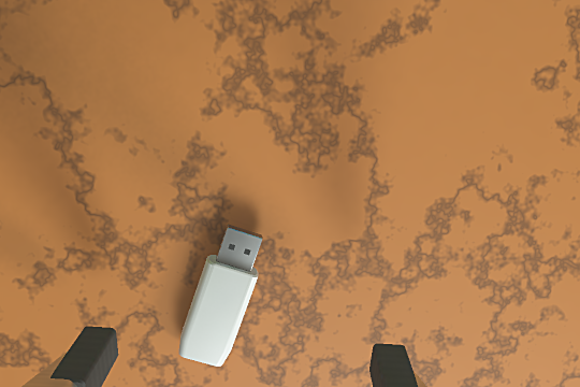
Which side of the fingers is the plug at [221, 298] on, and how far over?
0.3in to the left.

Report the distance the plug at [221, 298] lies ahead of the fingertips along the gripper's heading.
The plug at [221, 298]: 0.5in.

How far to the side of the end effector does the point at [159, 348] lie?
Estimate: 1.2in to the left.

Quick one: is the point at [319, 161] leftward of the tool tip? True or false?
False

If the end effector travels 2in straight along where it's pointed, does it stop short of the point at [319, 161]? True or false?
False

